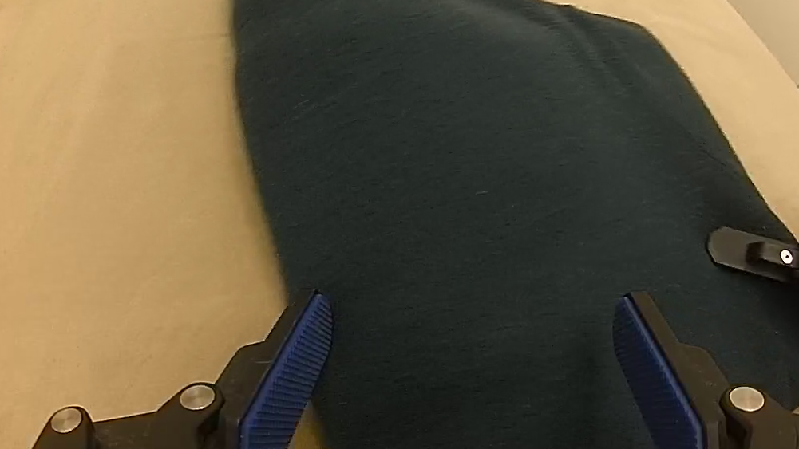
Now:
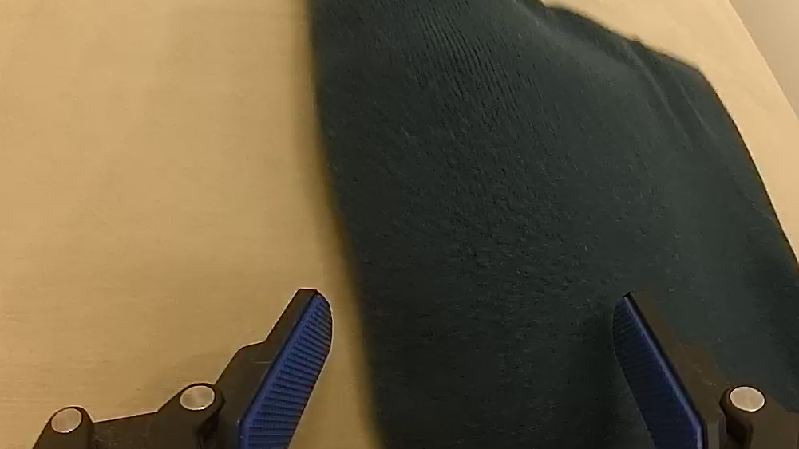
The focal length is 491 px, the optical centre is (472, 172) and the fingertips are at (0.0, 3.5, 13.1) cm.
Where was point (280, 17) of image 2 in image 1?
[213, 39]
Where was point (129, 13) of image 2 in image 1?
[79, 56]
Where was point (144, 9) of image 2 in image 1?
[91, 52]
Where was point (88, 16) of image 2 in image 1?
[44, 64]
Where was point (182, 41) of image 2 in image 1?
[125, 73]
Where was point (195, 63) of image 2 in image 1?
[137, 90]
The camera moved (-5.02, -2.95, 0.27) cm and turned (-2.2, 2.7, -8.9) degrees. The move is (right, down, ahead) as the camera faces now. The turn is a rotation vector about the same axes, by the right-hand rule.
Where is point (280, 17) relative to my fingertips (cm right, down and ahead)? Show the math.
Match in image 1: (213, 39)
Lens distortion: too large to triangulate
Estimated depth: about 24.7 cm
Right of the camera: about -10.6 cm
Down from the camera: about -8.5 cm
Offset = (right, down, depth) - fingertips = (-10.6, -8.5, 24.7) - (0.0, 3.5, 13.1) = (-10.6, -12.0, 11.6) cm
Would closing now pinch that exact spot? no
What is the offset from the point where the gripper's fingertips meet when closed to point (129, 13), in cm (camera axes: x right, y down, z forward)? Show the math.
Match in image 1: (79, 56)
Lens distortion: too large to triangulate
Estimated depth: about 19.6 cm
Right of the camera: about -17.5 cm
Down from the camera: about -8.2 cm
Offset = (right, down, depth) - fingertips = (-17.5, -8.2, 19.6) - (0.0, 3.5, 13.1) = (-17.5, -11.7, 6.5) cm
Would closing now pinch that exact spot? no
